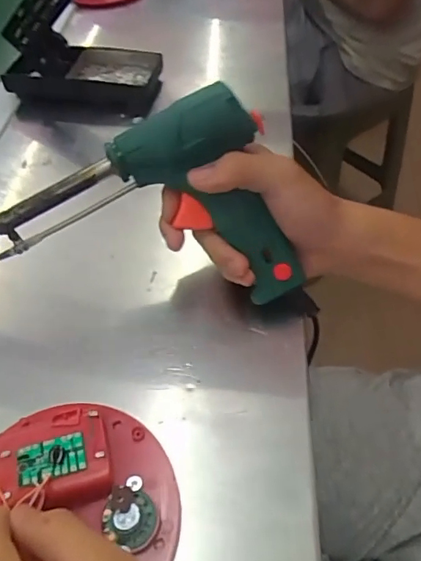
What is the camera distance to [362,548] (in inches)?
15.35

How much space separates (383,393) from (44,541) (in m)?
0.316

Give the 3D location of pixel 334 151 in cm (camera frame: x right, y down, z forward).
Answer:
(26.5, -27.7, 104.6)

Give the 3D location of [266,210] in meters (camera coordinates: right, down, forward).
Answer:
(0.036, -0.045, 0.317)

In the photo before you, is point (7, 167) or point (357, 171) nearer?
point (7, 167)

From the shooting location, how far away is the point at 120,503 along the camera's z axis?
0.821ft

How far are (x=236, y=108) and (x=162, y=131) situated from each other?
0.047 meters

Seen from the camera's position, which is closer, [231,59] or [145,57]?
[145,57]

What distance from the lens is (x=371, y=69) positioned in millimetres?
872

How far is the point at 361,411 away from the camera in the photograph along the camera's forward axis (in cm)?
41.8

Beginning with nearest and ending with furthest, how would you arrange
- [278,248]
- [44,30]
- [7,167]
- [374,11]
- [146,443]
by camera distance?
1. [146,443]
2. [278,248]
3. [7,167]
4. [44,30]
5. [374,11]

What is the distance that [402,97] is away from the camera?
97.5cm

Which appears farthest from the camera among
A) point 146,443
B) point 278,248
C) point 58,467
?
point 278,248

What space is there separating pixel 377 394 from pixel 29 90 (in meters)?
0.472

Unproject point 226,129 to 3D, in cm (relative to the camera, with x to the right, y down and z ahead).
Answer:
(1.0, -9.4, 30.2)

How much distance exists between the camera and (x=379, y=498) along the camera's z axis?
0.392 m

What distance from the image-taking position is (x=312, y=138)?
0.984 meters

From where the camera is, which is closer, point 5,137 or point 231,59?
point 5,137

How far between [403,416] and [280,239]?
20.0 centimetres

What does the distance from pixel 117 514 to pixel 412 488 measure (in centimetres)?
25.2

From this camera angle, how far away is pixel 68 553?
0.668 ft

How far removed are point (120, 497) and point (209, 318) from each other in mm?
169

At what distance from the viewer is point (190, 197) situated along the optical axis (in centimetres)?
31.7
